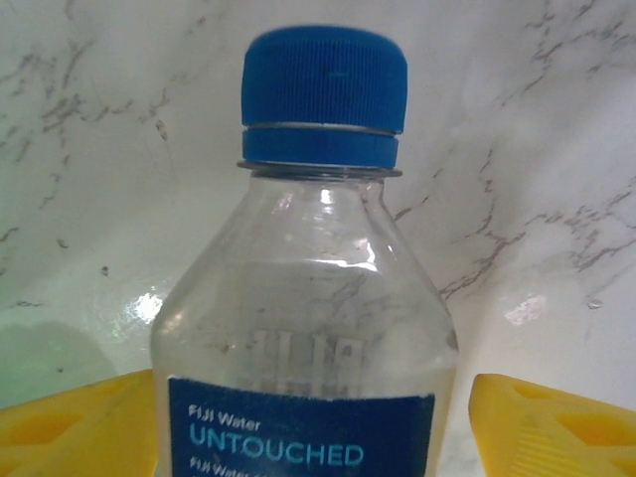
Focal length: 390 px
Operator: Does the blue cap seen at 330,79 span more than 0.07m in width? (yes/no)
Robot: no
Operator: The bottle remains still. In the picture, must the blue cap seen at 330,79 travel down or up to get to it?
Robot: down
